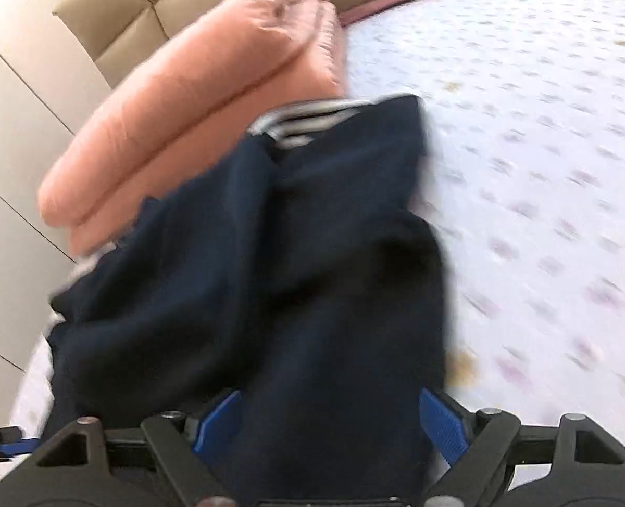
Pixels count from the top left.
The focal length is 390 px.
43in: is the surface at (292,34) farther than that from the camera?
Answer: no
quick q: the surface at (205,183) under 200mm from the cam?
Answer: no
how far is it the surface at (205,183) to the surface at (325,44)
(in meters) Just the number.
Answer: 0.298
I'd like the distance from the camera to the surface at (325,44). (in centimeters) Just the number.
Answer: 51.3
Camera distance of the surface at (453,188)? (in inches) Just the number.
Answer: 9.7
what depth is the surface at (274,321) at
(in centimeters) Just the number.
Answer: 25.3
